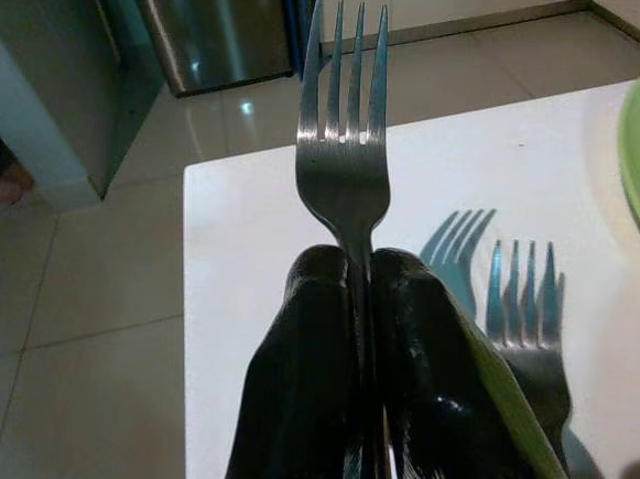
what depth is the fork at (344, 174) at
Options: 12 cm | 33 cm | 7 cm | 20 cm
12 cm
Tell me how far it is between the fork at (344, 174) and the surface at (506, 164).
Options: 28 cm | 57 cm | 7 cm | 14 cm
14 cm
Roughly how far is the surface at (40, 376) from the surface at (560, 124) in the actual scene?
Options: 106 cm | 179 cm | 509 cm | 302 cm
106 cm
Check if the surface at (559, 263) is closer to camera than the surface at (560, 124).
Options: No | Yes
Yes
